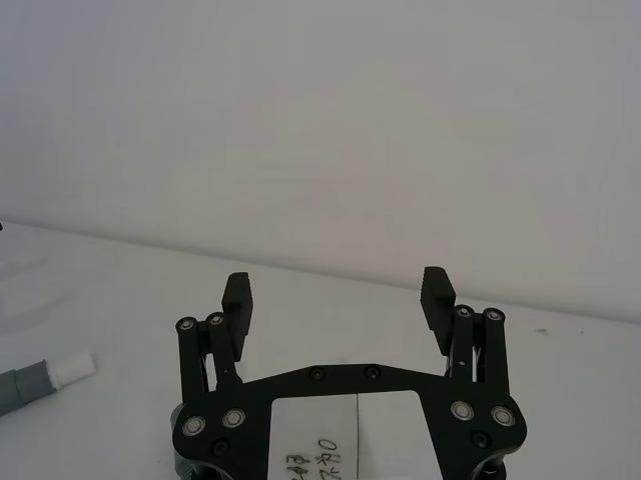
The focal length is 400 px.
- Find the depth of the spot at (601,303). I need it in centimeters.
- 40.9 centimeters
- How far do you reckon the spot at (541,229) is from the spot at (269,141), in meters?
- 0.280 meters
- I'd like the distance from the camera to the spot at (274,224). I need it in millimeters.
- 425 millimeters
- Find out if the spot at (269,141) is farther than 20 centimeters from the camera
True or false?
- true
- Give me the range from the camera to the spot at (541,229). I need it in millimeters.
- 384 millimeters
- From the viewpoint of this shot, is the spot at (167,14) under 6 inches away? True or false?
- false
